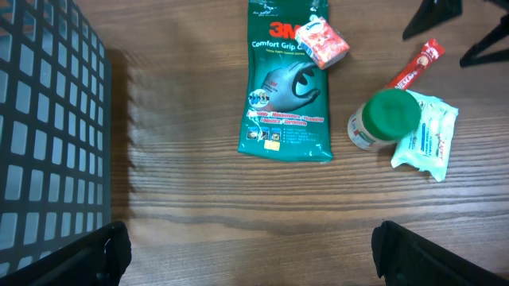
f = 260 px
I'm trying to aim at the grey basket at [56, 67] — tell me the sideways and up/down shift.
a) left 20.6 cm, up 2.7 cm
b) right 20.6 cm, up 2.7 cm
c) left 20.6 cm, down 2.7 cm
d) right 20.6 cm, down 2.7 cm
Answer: a
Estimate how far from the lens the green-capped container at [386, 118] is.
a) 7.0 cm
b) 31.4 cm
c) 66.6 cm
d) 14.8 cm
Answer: b
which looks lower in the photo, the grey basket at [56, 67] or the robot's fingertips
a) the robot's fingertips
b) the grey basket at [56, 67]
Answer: a
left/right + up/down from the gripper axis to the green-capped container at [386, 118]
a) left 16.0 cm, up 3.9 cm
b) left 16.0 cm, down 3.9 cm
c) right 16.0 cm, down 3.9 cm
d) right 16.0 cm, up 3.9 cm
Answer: c
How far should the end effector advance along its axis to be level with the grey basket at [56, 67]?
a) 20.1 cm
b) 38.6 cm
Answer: a
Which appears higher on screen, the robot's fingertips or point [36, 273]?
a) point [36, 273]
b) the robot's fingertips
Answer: b
